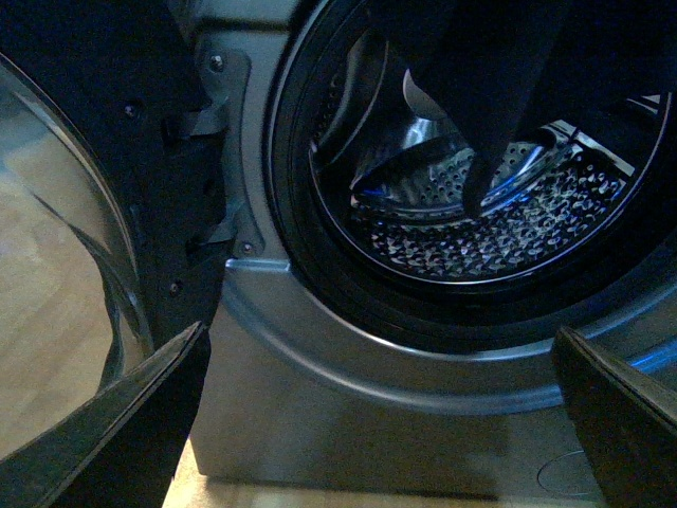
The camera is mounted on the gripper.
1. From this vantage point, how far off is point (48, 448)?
6.2 centimeters
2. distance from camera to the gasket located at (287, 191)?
33.7 centimeters
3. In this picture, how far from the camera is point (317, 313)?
40.1 centimeters
